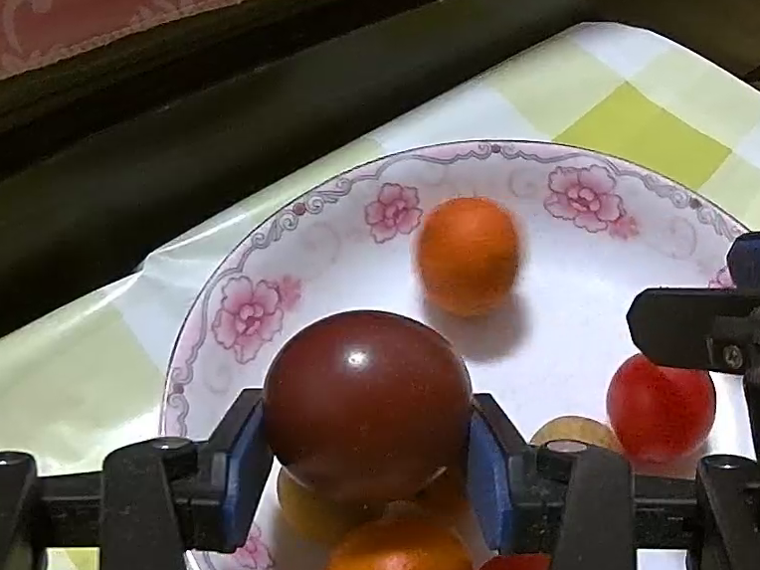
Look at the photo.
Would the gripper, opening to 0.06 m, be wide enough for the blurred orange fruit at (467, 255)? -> Yes
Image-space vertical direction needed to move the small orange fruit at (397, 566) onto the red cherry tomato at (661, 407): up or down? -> Up
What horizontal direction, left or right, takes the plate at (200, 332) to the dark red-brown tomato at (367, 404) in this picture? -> Right
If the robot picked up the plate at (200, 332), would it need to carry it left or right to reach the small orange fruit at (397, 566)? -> Right
